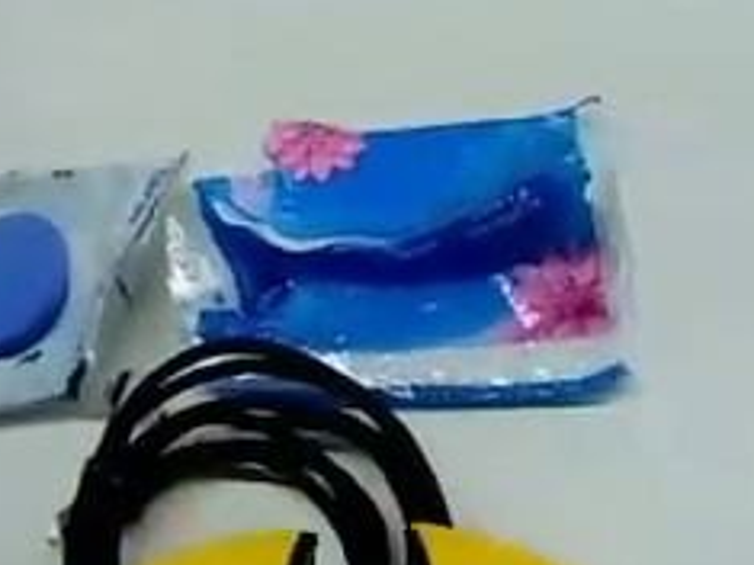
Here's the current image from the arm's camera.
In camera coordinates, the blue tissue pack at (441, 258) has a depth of 19.3cm.
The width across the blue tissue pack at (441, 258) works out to 13.4cm.
